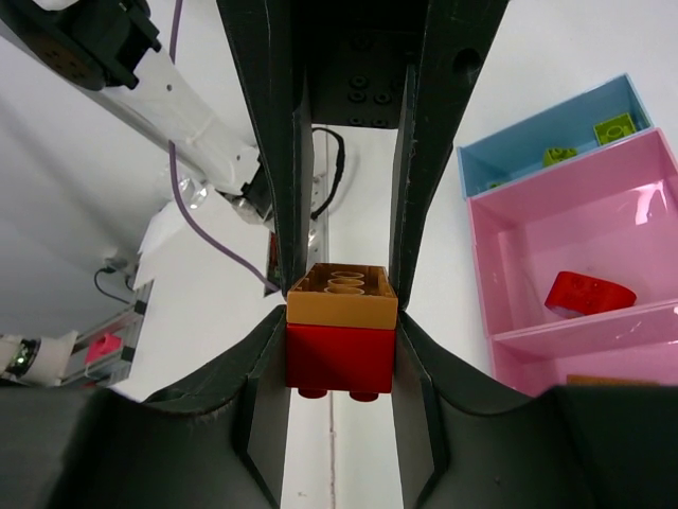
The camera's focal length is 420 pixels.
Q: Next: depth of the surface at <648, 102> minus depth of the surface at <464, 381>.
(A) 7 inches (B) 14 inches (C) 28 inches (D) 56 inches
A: B
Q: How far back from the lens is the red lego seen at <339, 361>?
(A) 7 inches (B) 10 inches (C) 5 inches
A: C
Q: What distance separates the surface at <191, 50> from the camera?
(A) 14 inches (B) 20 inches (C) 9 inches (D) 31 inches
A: D
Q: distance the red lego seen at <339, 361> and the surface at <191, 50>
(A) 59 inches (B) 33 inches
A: B
